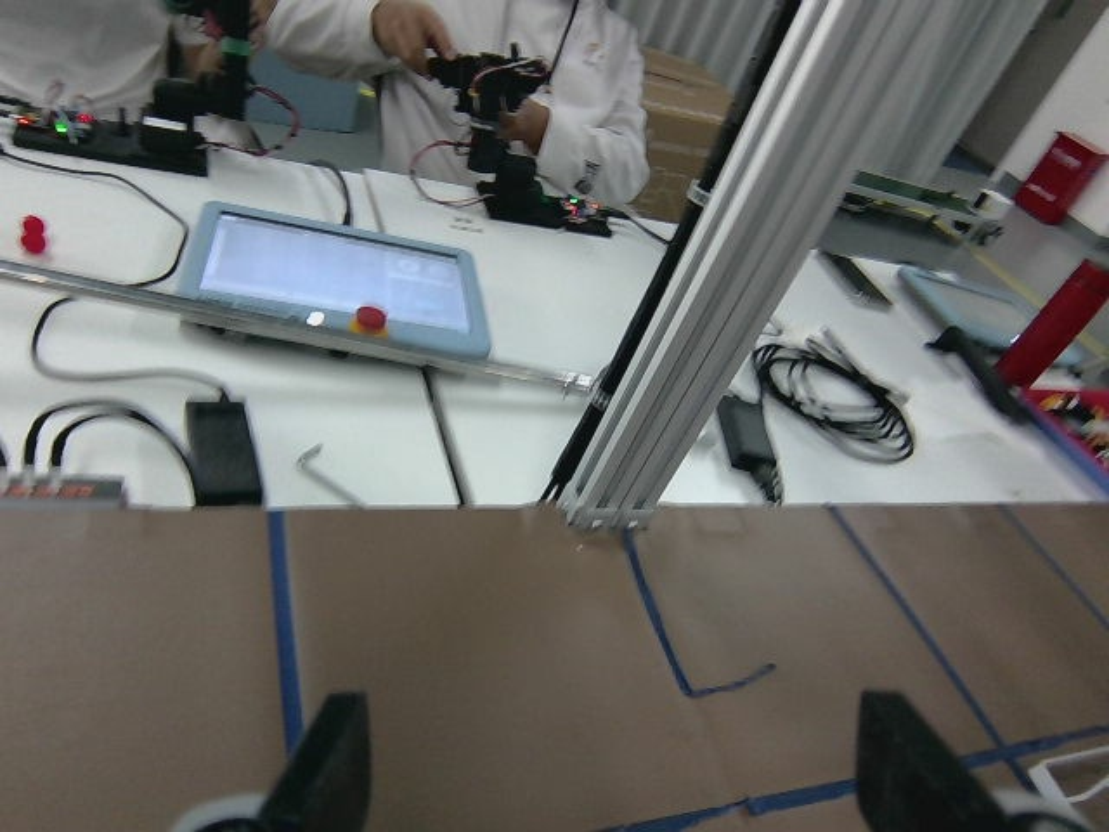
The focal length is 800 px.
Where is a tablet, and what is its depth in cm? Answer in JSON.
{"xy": [286, 267], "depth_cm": 81.1}
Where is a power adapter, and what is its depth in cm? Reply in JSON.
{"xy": [220, 442], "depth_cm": 61.3}
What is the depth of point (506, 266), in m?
1.029
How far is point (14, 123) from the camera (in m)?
0.871
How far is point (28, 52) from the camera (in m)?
1.083
